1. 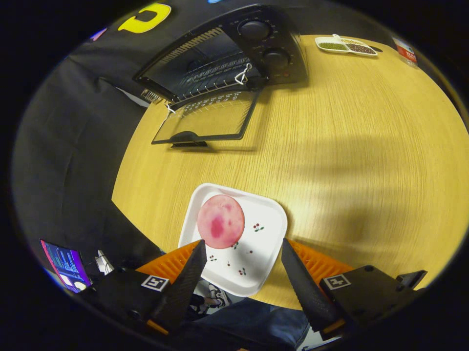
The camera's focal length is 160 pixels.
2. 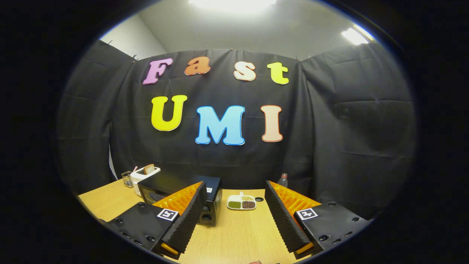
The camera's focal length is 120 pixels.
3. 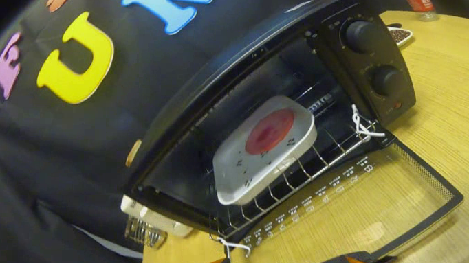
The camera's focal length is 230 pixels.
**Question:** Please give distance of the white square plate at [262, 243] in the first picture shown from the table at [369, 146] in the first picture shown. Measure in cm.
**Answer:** They're about 19.6 cm apart.

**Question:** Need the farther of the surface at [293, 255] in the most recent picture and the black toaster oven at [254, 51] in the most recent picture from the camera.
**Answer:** The surface at [293, 255] in the most recent picture is deeper.

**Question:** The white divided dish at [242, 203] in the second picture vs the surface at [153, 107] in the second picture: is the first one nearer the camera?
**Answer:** Yes

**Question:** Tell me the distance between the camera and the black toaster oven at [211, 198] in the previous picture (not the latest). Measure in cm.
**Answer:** Depth: 35.2 cm.

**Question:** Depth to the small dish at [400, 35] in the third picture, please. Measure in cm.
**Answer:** 33.8 cm.

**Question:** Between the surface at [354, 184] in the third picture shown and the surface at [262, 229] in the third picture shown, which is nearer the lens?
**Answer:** The surface at [354, 184] in the third picture shown is nearer the lens.

